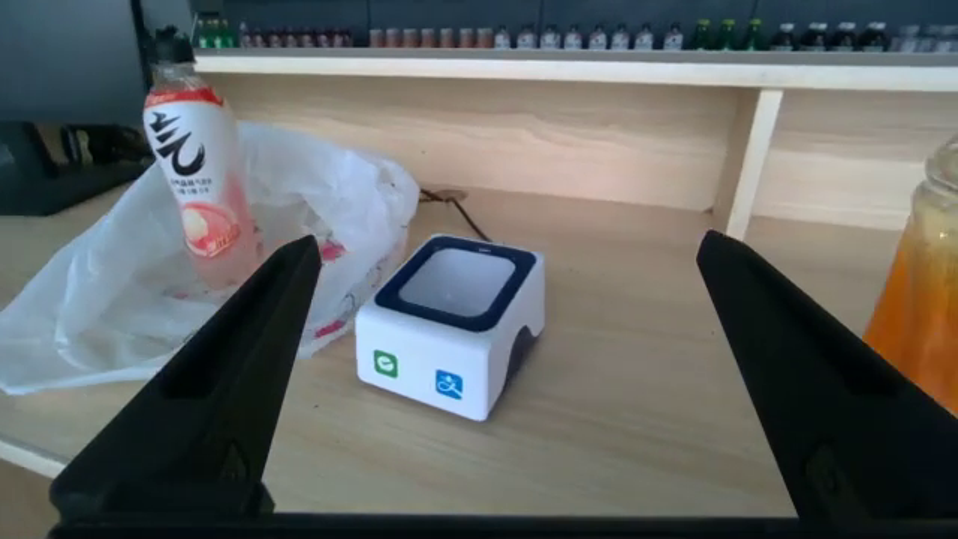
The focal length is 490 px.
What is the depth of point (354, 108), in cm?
69.1
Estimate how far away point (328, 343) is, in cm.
38.0
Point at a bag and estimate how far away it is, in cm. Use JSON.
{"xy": [90, 324], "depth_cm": 37.5}
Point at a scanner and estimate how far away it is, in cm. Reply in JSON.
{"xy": [448, 325], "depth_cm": 29.9}
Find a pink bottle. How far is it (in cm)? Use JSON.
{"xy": [195, 178], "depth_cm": 40.7}
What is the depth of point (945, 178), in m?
0.207
